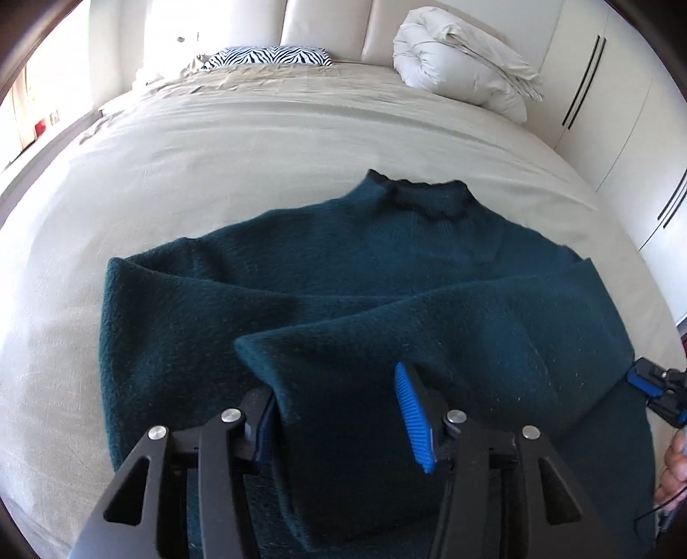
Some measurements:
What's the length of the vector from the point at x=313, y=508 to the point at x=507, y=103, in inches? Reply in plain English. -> The vector from the point at x=313, y=508 to the point at x=507, y=103 has a length of 53.1 in.
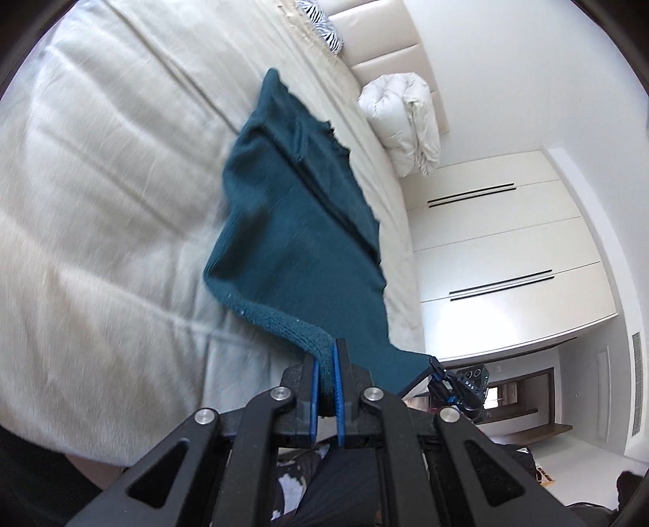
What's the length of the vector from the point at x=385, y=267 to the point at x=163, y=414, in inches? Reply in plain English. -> The vector from the point at x=385, y=267 to the point at x=163, y=414 has a length of 26.3 in.
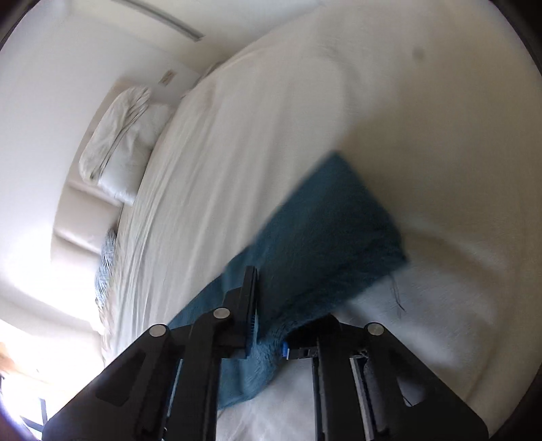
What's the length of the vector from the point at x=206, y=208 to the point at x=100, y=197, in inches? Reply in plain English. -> The vector from the point at x=206, y=208 to the point at x=100, y=197 has a length of 62.3 in.
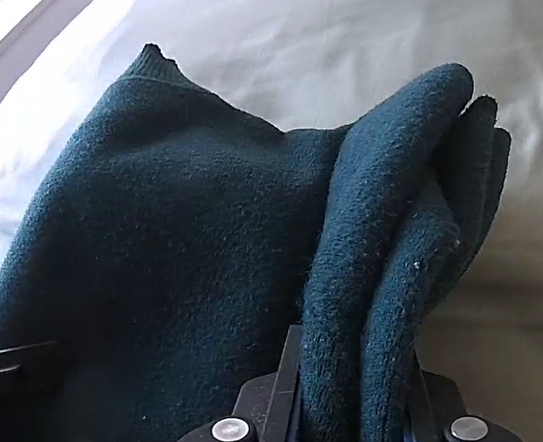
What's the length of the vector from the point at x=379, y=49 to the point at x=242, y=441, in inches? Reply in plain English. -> The vector from the point at x=379, y=49 to the point at x=242, y=441 has a length of 16.0 in.
